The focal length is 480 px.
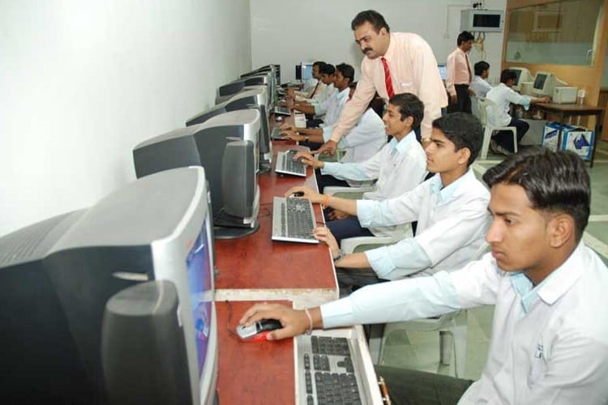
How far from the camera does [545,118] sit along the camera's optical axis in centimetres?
679

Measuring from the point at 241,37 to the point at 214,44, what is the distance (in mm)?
2605

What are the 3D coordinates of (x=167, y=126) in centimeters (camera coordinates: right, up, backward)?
(-60, 34, -212)

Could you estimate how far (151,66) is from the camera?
1861 mm

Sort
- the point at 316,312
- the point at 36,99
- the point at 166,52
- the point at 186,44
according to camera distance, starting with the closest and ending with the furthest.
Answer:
the point at 36,99 → the point at 316,312 → the point at 166,52 → the point at 186,44

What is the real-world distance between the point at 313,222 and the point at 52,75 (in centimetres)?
101

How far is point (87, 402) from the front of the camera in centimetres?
66

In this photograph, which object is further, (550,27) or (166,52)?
(550,27)

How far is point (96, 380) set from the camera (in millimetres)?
632

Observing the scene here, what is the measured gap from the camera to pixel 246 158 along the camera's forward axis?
1.51 meters

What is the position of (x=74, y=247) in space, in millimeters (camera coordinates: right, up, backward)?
(-263, -52, -550)

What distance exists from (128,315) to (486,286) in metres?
1.07

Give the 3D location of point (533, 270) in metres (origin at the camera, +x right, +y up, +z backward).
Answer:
(0.50, -0.15, -1.05)

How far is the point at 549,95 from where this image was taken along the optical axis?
6.78m

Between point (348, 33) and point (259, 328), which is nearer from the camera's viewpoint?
point (259, 328)

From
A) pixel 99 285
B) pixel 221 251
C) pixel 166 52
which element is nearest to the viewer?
pixel 99 285

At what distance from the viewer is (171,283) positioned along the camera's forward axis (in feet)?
1.75

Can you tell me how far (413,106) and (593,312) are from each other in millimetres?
1815

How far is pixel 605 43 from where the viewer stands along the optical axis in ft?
21.4

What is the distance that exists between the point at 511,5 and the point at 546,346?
900 centimetres

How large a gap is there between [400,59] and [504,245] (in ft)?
7.72

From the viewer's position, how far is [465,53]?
6.69 meters

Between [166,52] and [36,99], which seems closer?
[36,99]
